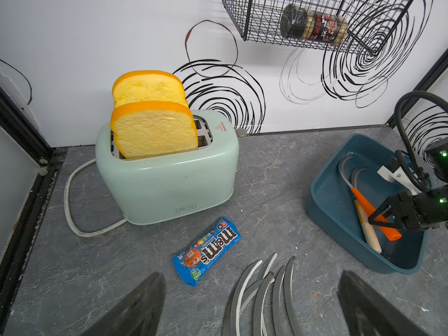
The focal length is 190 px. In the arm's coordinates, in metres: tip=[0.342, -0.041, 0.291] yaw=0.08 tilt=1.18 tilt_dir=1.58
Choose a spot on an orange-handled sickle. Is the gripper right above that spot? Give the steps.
Orange-handled sickle: pixel (392, 234)
Going straight down, the gripper lands at: (219, 324)
Error right in the image ≈ 0.355 m
Error up in the image ≈ 0.146 m
Image right, in the arm's axes = (cos(yaw), sin(yaw)) = (cos(0.08), sin(0.08)) = (0.997, 0.080)
Image up, in the arm's axes = (-sin(yaw), cos(yaw)) = (-0.080, 0.997)
Move = error right · image right + error up · image up = 0.355 · (0.997, 0.080) + 0.146 · (-0.080, 0.997) = (0.342, 0.174) m
Target = tip + move = (0.342, -0.041) + (0.342, 0.174) = (0.684, 0.133) m
Distance to move = √(0.342² + 0.174²) = 0.384 m
Lined up (within 0.02 m)? 0.384 ≥ 0.02, so no
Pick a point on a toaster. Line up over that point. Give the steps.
Toaster: pixel (165, 187)
Going straight down, the gripper lands at: (219, 324)
Error right in the image ≈ -0.110 m
Error up in the image ≈ 0.157 m
Image right, in the arm's axes = (cos(yaw), sin(yaw)) = (cos(0.08), sin(0.08)) = (0.997, 0.080)
Image up, in the arm's axes = (-sin(yaw), cos(yaw)) = (-0.080, 0.997)
Move = error right · image right + error up · image up = -0.110 · (0.997, 0.080) + 0.157 · (-0.080, 0.997) = (-0.122, 0.148) m
Target = tip + move = (0.342, -0.041) + (-0.122, 0.148) = (0.220, 0.107) m
Distance to move = √((-0.122)² + 0.148²) = 0.192 m
Lined up already (within 0.02 m)? 0.192 ≥ 0.02, so no
